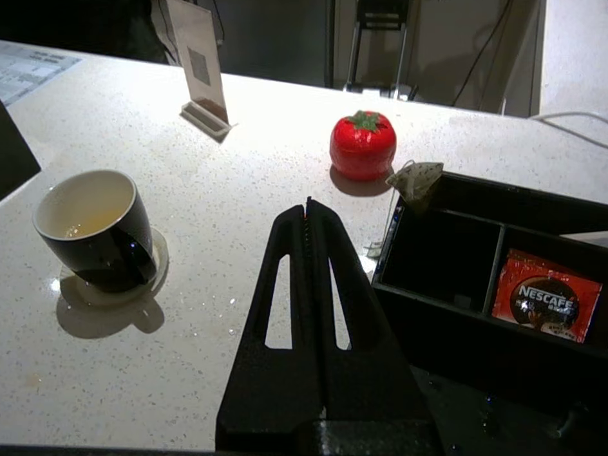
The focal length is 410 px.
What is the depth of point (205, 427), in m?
0.32
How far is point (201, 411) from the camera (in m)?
0.33
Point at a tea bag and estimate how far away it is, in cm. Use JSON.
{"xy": [417, 180], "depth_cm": 31.9}
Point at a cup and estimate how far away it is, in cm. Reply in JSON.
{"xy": [100, 239], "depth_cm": 33.5}
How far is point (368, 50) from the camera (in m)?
1.39
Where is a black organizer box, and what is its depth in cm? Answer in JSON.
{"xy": [492, 342], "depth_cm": 28.5}
